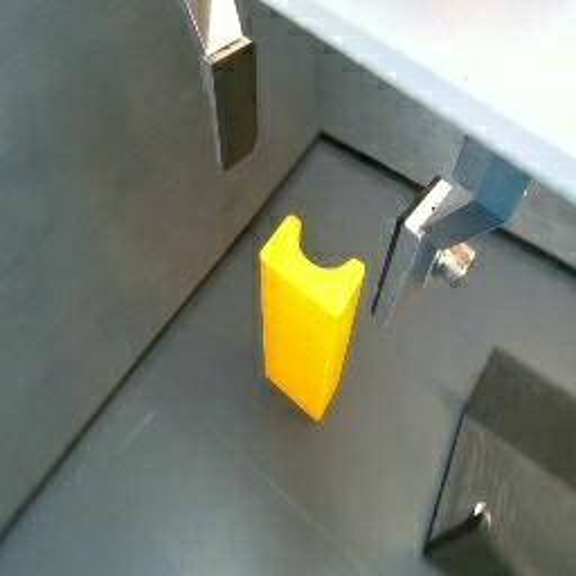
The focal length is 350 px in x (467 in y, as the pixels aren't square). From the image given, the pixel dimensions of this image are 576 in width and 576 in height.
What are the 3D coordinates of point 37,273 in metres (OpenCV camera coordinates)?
(-0.152, -0.008, 0.218)

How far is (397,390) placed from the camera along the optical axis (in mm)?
256

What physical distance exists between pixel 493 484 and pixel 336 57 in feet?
1.06

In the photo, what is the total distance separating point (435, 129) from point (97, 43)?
11.37 inches

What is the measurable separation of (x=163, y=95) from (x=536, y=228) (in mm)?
324

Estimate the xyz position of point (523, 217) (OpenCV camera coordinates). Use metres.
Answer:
(0.213, -0.049, 0.308)

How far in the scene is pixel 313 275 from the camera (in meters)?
0.17

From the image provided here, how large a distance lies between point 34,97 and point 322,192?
23.5cm

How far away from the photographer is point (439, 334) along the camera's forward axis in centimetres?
27.7

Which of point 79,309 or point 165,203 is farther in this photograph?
point 165,203

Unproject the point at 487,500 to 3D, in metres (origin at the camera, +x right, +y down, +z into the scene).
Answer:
(0.127, 0.098, 0.216)

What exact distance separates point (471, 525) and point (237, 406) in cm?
15.0

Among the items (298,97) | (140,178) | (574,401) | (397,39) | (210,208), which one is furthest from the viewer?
(298,97)

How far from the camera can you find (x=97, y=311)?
9.40 inches

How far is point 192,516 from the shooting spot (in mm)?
217

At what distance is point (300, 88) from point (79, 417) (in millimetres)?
297

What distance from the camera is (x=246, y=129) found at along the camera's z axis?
15.0 cm

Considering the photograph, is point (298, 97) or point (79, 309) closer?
point (79, 309)

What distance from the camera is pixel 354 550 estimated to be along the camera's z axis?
0.687 ft

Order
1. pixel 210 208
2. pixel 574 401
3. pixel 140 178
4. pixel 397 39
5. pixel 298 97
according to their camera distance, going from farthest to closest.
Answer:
pixel 298 97
pixel 210 208
pixel 140 178
pixel 574 401
pixel 397 39

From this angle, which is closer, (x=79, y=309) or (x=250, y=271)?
(x=79, y=309)

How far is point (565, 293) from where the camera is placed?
295 mm

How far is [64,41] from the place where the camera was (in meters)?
0.23
